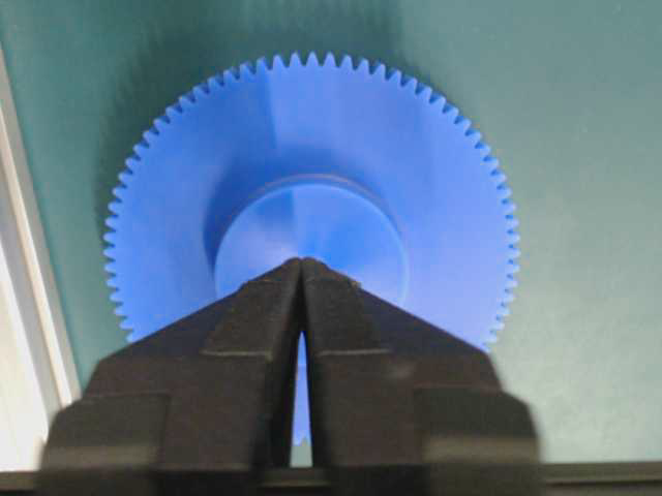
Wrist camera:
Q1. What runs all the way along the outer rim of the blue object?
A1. Small, evenly spaced teeth

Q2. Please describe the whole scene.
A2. A blue plastic gear with a raised round centre lies on a dark green surface. The dark fingers of a gripper reach in from the bottom and cover part of it. A pale strip runs along the left edge of the photo.

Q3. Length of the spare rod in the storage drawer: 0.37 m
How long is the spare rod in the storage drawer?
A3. The spare rod is 0.37 m long.

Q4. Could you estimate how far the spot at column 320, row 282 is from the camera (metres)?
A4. 0.138m

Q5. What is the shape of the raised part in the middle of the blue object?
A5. The raised middle part is round, with a circular face.

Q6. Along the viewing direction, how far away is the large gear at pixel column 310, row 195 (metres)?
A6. 0.185m

